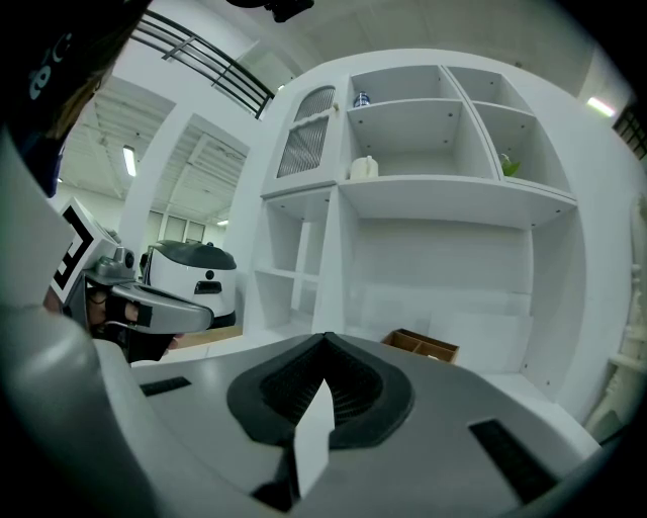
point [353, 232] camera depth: 50.3 centimetres.
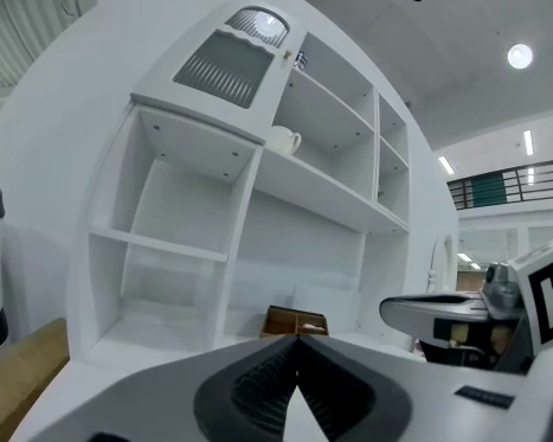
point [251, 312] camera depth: 55.4 centimetres.
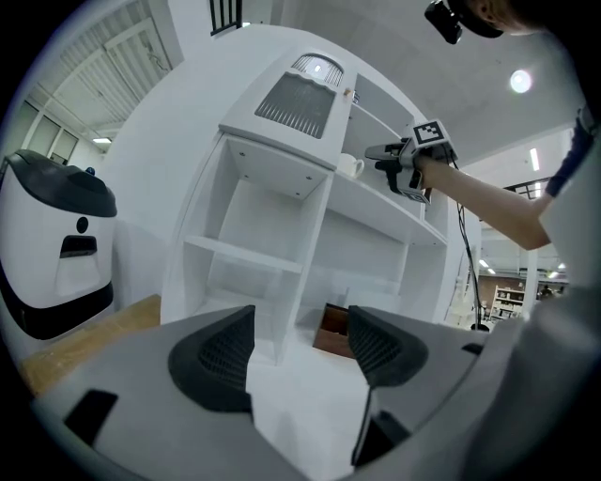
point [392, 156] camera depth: 25.0 centimetres.
